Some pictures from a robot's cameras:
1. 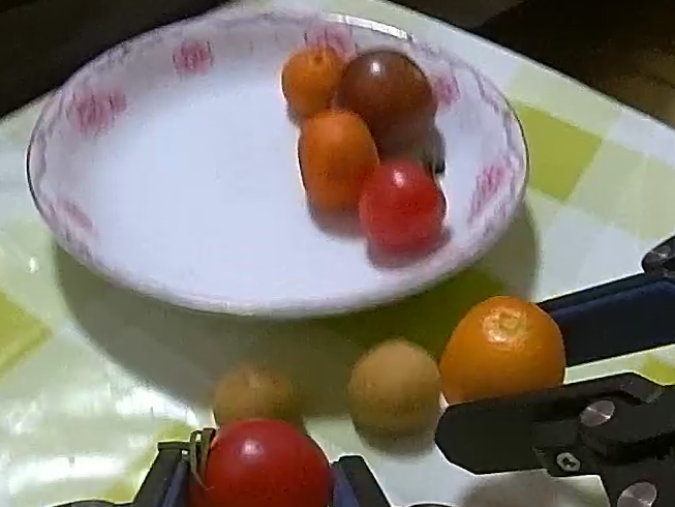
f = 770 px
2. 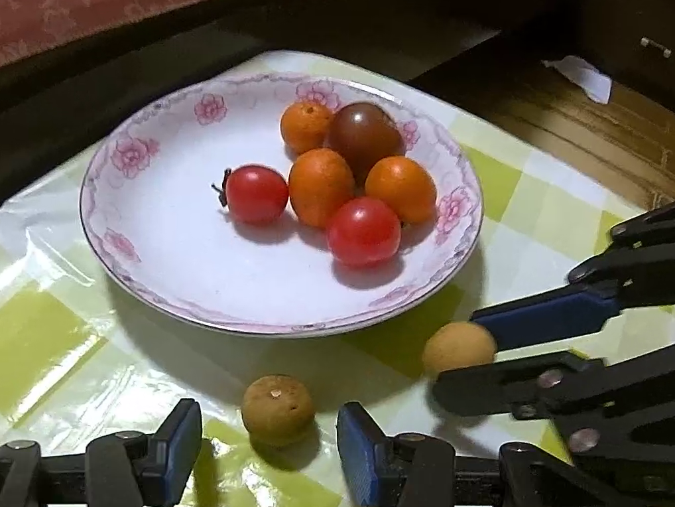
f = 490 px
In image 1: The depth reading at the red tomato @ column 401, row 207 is 9.7 inches.
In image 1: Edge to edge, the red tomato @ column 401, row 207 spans 1.1 inches.
